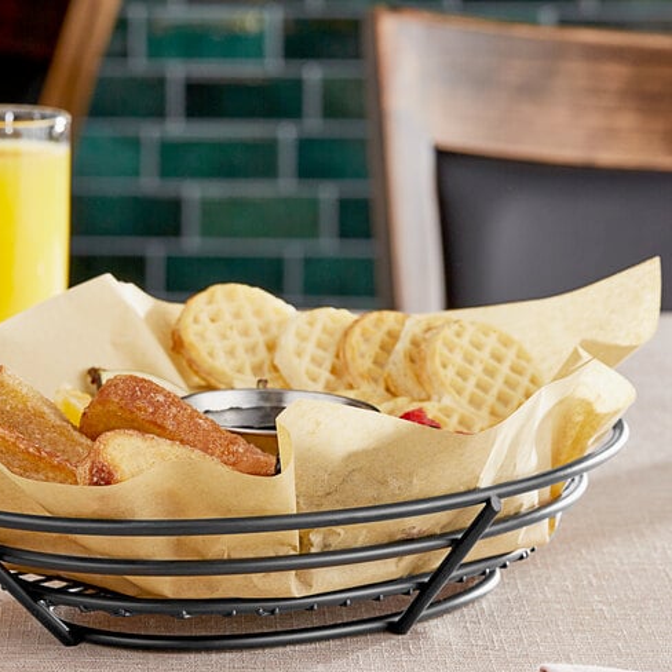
Operator: What is the distance between the camera and the black iron oval basket near (130, 607)? Round it.
Robot: around 0.71 m
Operator: Need depth of the mini waffle near (232, 335) from the camera. Round it.
Robot: around 0.89 m
Operator: From the camera, how far is the glass of orange juice near (6, 203)? Round it.
Robot: around 1.09 m
Operator: Tell me how far into the scene the spot at (485, 654) sits, measured from the camera. Round it.
Robot: around 0.73 m
Operator: Tell me the distance from the viewpoint to the spot at (211, 336). Round it.
Robot: around 0.89 m
Operator: what depth is the spot at (464, 634) at
Round it.
Robot: around 0.75 m
